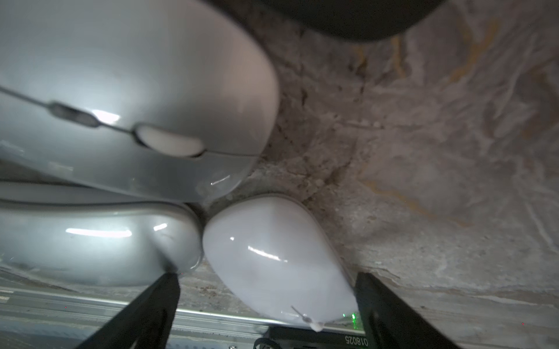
<question>You're trying to reach the mouse at (140, 87). Move left or right?
[a] right [b] left</question>
<answer>[b] left</answer>
<question>Determine the vertical component, in the gripper camera image, of the mouse at (140, 87)'s offset from the gripper's pointing line.
[a] down 84 mm [b] up 84 mm</question>
<answer>[b] up 84 mm</answer>
